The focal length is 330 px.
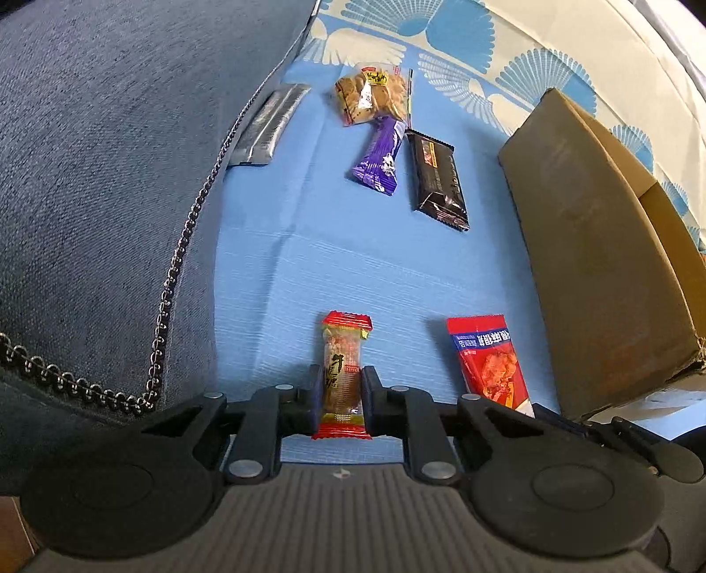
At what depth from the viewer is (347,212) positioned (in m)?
0.24

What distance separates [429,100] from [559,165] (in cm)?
22.7

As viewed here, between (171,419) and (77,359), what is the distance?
33mm

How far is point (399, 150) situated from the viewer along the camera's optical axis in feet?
0.99

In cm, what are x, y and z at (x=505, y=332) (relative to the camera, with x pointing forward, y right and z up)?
(21.2, 11.4, -2.7)

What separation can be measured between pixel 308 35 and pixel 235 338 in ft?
1.65

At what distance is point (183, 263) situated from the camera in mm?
139

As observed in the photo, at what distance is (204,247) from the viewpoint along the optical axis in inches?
6.54

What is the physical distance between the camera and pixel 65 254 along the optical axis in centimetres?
6.1

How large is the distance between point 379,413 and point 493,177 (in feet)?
1.12

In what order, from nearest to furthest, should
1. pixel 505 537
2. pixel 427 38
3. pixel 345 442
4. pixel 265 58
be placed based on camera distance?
1. pixel 505 537
2. pixel 345 442
3. pixel 265 58
4. pixel 427 38

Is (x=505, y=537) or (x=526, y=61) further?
(x=526, y=61)

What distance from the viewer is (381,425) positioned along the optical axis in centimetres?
10.0

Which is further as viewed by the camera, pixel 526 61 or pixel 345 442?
pixel 526 61

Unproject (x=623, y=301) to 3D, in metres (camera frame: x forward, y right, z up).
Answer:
(0.172, 0.201, -0.005)

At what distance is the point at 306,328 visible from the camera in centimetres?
18.3

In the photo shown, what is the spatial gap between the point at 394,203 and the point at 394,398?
7.51 inches

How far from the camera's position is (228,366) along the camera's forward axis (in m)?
0.16

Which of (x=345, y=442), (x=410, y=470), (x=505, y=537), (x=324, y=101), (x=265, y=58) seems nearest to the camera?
(x=505, y=537)

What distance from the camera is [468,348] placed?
7.68 inches

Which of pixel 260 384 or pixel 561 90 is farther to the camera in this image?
pixel 561 90

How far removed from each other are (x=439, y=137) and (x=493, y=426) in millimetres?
360

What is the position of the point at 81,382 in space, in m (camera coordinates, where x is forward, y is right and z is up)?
(0.068, -0.074, -0.025)
